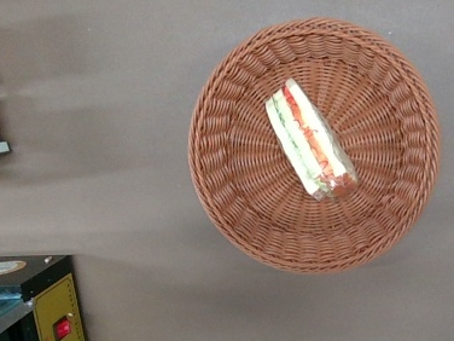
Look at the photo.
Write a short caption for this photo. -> A wrapped sandwich lies in a round woven basket on a grey surface.
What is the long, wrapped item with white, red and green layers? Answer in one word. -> Sandwich
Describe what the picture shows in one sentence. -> Seen from above, a reddish-brown wicker basket holds a single wrapped sandwich, and part of a black and yellow machine with a red switch shows at the lower left.
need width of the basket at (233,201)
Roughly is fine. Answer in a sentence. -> The basket at (233,201) is roughly 29 centimeters across.
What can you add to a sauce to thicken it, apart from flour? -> Cornstarch mixed with cold water
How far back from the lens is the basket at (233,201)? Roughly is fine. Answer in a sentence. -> The distance from the camera to the basket at (233,201) is 60 centimeters.
